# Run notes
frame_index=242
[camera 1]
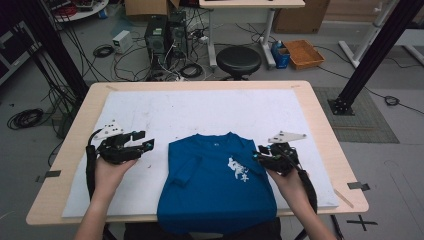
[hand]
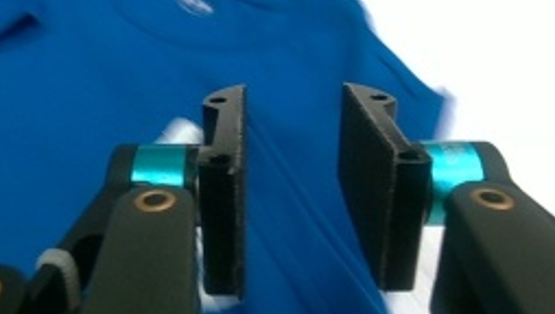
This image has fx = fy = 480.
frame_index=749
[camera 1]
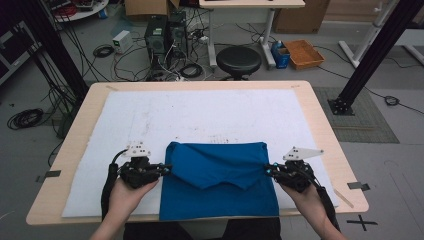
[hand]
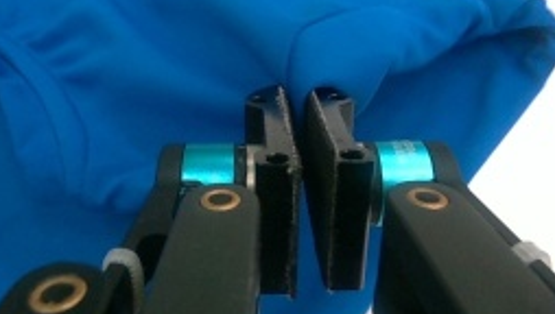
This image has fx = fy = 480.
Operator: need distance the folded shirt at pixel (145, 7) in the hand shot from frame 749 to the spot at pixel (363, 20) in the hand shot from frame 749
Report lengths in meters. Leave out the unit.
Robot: 0.08
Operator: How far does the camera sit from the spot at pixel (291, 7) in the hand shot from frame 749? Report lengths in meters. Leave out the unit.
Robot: 0.15
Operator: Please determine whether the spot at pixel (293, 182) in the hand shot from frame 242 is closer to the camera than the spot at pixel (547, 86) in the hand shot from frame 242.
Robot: Yep.
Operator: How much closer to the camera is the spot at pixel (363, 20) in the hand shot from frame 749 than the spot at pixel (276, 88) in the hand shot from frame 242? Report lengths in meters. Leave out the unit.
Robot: 0.06
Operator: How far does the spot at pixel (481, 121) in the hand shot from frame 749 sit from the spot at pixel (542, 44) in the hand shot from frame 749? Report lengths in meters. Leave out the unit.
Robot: 0.04
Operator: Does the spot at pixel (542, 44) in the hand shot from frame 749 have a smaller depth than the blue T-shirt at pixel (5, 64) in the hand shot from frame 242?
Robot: Yep.
